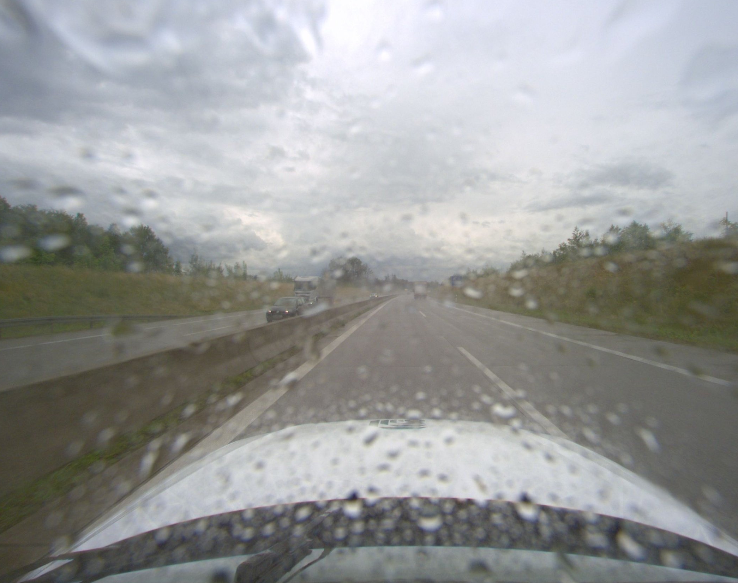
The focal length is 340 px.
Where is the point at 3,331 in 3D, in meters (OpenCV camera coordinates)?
(-17.25, 1.89, 17.58)

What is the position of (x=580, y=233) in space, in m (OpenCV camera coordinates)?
(23.95, -6.52, 37.04)

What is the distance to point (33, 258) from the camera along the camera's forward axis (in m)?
27.0

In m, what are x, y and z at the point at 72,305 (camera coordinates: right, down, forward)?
(-18.63, 0.85, 23.10)

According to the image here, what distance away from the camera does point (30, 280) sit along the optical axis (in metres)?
23.2

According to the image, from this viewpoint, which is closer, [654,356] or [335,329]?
[654,356]

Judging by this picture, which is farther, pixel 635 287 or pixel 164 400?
pixel 635 287

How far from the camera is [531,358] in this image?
7.39m

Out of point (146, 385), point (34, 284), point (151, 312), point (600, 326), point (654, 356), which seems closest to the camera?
point (146, 385)

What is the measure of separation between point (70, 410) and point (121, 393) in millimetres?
622

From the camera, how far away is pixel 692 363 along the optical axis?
6550mm

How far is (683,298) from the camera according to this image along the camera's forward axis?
14.2 meters

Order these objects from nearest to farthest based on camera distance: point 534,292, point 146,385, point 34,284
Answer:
point 146,385 < point 34,284 < point 534,292

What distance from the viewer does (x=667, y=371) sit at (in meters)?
6.03

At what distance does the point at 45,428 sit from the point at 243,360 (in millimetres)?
3755

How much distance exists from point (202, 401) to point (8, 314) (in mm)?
21203

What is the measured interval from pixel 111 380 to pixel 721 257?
2399 centimetres

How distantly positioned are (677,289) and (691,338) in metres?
7.84

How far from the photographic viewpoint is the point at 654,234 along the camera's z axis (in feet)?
96.1

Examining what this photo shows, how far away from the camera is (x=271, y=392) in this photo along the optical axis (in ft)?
17.7

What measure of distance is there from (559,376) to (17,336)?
21.8 meters

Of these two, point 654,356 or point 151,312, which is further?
point 151,312

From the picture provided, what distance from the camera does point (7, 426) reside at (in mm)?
2939
